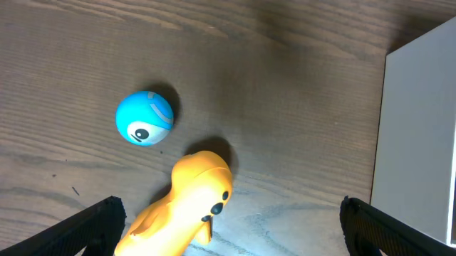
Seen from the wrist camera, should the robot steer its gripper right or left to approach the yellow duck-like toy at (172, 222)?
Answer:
Left
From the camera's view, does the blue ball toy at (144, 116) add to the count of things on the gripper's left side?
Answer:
Yes
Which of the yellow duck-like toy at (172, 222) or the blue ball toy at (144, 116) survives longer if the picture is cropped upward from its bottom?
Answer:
The blue ball toy
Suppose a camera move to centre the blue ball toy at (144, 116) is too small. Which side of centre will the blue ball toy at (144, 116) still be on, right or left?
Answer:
Left
